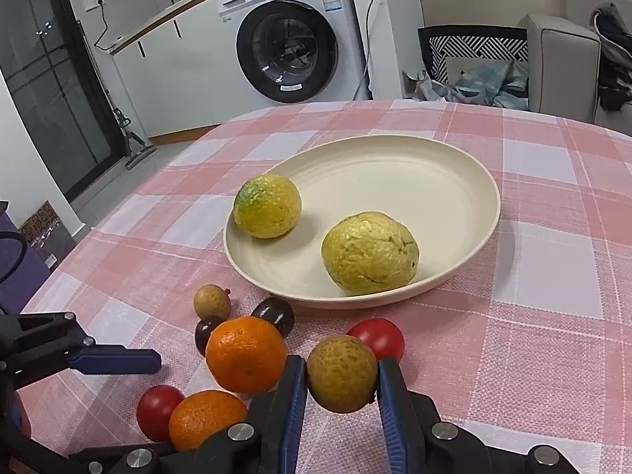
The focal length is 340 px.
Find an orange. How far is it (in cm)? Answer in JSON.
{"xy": [206, 413], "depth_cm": 13.4}
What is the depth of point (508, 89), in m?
1.255
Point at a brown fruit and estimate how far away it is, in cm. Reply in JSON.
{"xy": [341, 365], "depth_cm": 11.2}
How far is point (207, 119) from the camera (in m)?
1.693
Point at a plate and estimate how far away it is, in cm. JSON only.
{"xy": [424, 183], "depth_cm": 26.0}
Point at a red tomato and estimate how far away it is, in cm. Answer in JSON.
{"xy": [159, 400], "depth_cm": 14.8}
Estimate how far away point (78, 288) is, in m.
0.284
